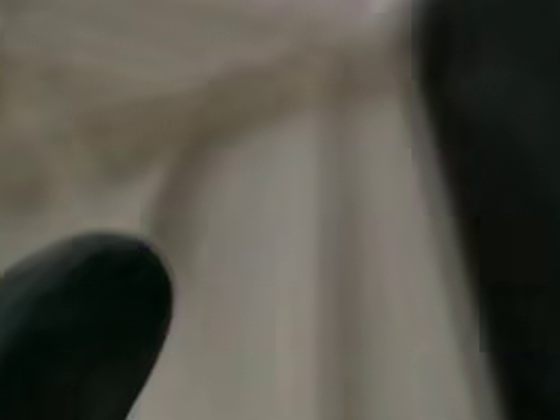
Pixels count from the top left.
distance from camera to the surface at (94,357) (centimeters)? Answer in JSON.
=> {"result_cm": 8.2}
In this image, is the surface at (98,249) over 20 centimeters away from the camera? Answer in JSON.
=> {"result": false}
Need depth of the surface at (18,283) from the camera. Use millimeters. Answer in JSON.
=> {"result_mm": 83}
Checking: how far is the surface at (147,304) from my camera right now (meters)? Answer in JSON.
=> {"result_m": 0.096}
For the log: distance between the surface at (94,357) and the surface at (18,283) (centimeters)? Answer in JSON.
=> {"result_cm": 1.0}
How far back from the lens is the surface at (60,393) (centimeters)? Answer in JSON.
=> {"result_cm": 7.5}
